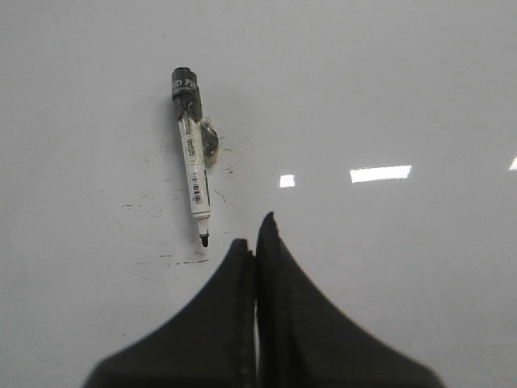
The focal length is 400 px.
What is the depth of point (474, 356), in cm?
31.3
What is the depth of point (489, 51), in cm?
33.6
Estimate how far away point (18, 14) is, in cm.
33.7
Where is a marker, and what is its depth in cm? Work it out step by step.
Location: (186, 90)
Endpoints: (181, 67), (207, 242)
Size in pixels = √((207 - 181)² + (242 - 67)²) = 177 px
Real size ≈ 13.6 cm
Distance from the camera = focal length · real size / size in pixels = 400 · 13.6 / 177 = 30.7 cm
